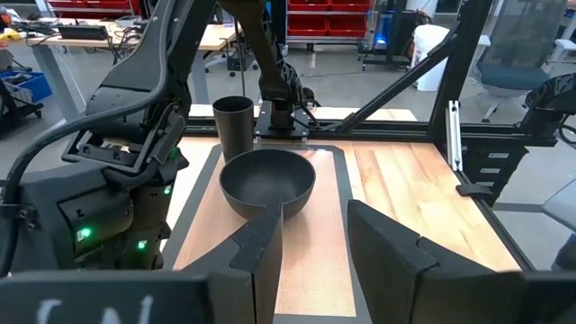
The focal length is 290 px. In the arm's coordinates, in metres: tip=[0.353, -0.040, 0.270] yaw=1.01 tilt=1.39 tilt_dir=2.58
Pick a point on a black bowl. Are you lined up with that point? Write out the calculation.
Black bowl: at (266, 175)
Going straight down, the gripper lands: below the picture
Error right in the picture ≈ -0.050 m
Error up in the picture ≈ 0.356 m
Picture right, in the arm's axes = (cos(yaw), sin(yaw)) = (cos(1.01), sin(1.01)) = (0.532, 0.847)
Picture up, in the arm's axes = (-sin(yaw), cos(yaw)) = (-0.847, 0.532)
Move = error right · picture right + error up · picture up = -0.050 · (0.532, 0.847) + 0.356 · (-0.847, 0.532) = (-0.328, 0.147) m
Goal = tip + move = (0.353, -0.040) + (-0.328, 0.147) = (0.025, 0.107) m
Distance to move = √((-0.328)² + 0.147²) = 0.359 m
Lined up (within 0.02 m)? 0.359 ≥ 0.02, so no
